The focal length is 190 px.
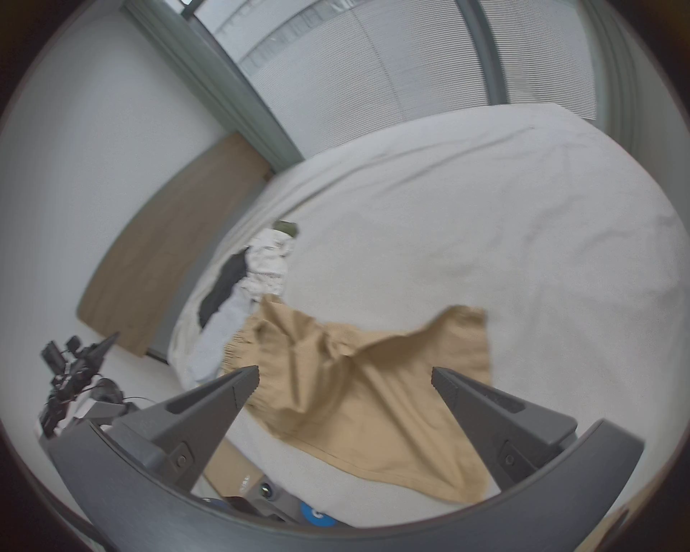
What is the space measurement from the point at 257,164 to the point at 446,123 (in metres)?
1.251

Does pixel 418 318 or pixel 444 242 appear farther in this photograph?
pixel 444 242

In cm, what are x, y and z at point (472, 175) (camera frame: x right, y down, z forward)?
(31.7, -24.8, 36.5)

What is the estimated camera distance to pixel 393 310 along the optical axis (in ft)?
0.960

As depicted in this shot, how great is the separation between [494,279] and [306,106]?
4.757 feet

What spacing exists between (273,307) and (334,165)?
0.784m

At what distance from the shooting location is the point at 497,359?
0.176 meters

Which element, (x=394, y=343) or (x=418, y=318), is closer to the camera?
(x=394, y=343)

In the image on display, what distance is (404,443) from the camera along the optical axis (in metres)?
0.172

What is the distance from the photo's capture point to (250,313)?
18.83 inches

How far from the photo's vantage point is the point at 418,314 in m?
0.267

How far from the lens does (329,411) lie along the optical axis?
0.243 m

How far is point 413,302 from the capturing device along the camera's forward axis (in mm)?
282

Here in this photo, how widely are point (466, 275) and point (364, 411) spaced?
25.0 centimetres

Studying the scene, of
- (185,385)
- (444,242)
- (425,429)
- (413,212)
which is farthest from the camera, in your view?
(185,385)

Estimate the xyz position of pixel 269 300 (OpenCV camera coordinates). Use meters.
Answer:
(-0.137, 0.045, 0.331)

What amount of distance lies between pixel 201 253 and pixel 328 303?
3.020 feet

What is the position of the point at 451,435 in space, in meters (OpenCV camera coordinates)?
(0.124, 0.182, 0.153)

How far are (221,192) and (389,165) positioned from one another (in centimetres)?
101.0

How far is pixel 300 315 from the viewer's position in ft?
1.041

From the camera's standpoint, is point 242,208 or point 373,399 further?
point 242,208

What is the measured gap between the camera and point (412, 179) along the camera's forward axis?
462 millimetres

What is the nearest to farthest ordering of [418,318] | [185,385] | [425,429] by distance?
[425,429] < [418,318] < [185,385]
